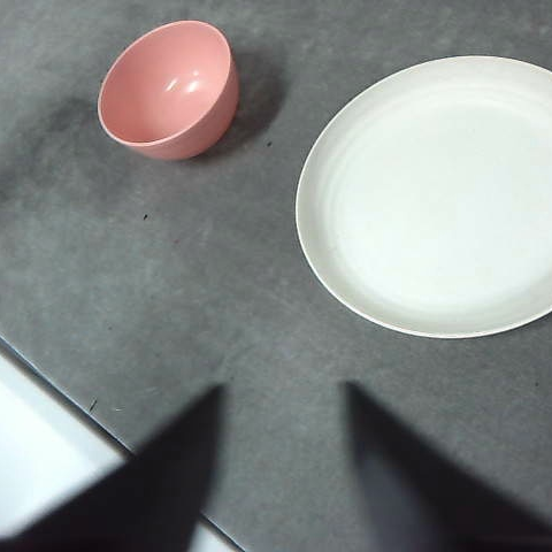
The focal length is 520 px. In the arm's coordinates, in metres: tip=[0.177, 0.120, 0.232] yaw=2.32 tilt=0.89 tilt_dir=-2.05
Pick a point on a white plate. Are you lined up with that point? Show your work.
White plate: pixel (465, 189)
Going straight down, the gripper lands at: (419, 476)
Error right in the picture ≈ 0.051 m
Error up in the picture ≈ 0.178 m
Picture right, in the arm's axes = (cos(yaw), sin(yaw)) = (cos(2.32), sin(2.32)) = (-0.681, 0.732)
Picture up, in the arm's axes = (-sin(yaw), cos(yaw)) = (-0.732, -0.681)
Move = error right × picture right + error up × picture up = 0.051 × (-0.681, 0.732) + 0.178 × (-0.732, -0.681) = (-0.165, -0.084) m
New position = tip + move = (0.177, 0.120) + (-0.165, -0.084) = (0.012, 0.036) m
Distance to move = √((-0.165)² + (-0.084)²) = 0.185 m
Lined up (within 0.02 m)? 0.185 ≥ 0.02, so no
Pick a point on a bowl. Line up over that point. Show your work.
Bowl: pixel (169, 94)
Going straight down, the gripper lands at: (419, 476)
Error right in the picture ≈ -0.181 m
Error up in the picture ≈ 0.322 m
Picture right, in the arm's axes = (cos(yaw), sin(yaw)) = (cos(2.32), sin(2.32)) = (-0.681, 0.732)
Picture up, in the arm's axes = (-sin(yaw), cos(yaw)) = (-0.732, -0.681)
Move = error right × picture right + error up × picture up = -0.181 × (-0.681, 0.732) + 0.322 × (-0.732, -0.681) = (-0.112, -0.352) m
New position = tip + move = (0.177, 0.120) + (-0.112, -0.352) = (0.065, -0.232) m
Distance to move = √((-0.112)² + (-0.352)²) = 0.369 m
Already lined up (within 0.02 m)? 0.369 ≥ 0.02, so no
